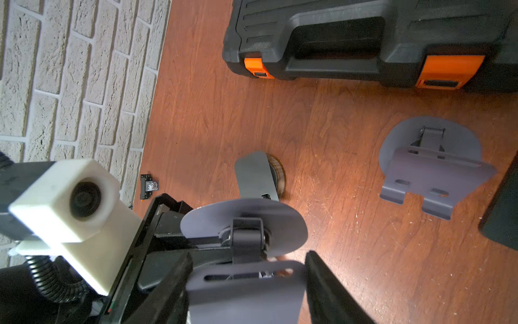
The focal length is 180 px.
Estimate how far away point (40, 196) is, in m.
0.08
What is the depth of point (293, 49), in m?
0.25
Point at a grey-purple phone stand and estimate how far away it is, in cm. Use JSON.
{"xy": [430, 152], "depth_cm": 14.8}
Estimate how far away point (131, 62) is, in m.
0.57
